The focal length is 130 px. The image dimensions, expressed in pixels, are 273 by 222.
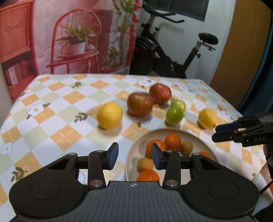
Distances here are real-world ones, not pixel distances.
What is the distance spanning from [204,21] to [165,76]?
868 millimetres

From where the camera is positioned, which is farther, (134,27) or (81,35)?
(134,27)

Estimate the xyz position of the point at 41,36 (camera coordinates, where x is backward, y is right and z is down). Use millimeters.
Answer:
(-463, -518, -436)

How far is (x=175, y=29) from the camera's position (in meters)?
1.245

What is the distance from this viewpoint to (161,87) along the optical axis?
36.3cm

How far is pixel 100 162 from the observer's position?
3.39 inches

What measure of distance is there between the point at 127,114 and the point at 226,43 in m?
0.907

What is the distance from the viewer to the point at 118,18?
34.24 inches

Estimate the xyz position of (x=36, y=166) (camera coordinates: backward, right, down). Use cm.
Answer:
(-17.5, -18.5, 9.6)

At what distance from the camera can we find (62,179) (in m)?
0.058

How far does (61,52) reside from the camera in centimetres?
65.3

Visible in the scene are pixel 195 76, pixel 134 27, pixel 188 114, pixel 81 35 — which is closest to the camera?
pixel 188 114

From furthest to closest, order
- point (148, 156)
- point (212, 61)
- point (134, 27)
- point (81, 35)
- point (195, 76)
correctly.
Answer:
point (195, 76), point (212, 61), point (134, 27), point (81, 35), point (148, 156)

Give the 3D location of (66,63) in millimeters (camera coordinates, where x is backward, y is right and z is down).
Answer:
(-729, -459, -354)

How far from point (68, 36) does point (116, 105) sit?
2.324 feet

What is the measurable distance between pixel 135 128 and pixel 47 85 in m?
0.354

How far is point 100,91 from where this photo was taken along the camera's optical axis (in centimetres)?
39.7

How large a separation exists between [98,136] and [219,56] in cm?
154.7

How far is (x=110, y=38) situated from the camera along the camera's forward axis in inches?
37.40

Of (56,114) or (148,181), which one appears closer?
(148,181)

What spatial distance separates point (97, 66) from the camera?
1.006 m

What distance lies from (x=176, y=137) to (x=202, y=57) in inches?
56.33
